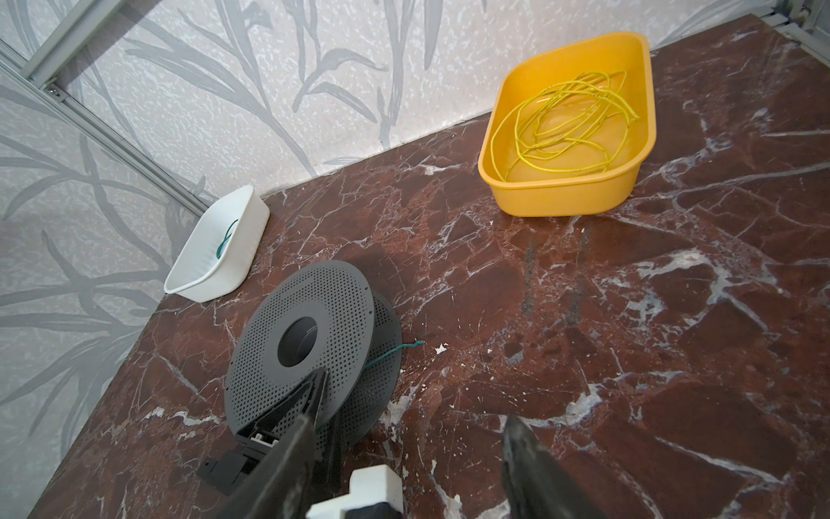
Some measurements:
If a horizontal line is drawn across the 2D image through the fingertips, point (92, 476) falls below it.
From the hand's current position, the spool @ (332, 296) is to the left.
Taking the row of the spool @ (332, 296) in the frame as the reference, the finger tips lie below it.
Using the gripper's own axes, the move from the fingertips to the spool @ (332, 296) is 3.1 inches to the left, 3.9 inches down and 8.8 inches forward.
